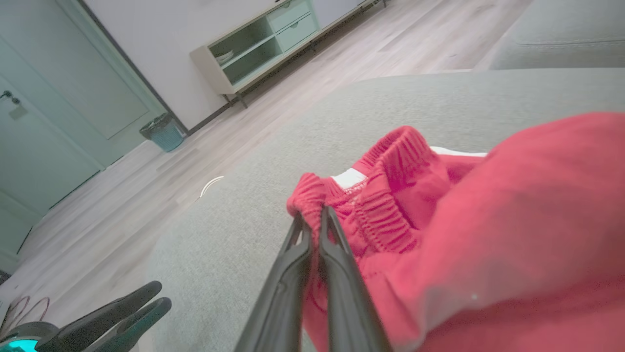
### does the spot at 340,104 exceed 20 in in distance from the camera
no

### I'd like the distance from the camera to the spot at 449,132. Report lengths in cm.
That's 21.1 cm.

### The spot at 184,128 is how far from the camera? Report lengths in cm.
Close to 205.7 cm.

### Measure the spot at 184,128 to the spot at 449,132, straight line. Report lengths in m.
My estimate is 2.277 m.

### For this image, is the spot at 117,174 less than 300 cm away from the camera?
yes

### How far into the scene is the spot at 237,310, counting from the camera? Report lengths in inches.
The camera is 7.3 in from the spot at 237,310.

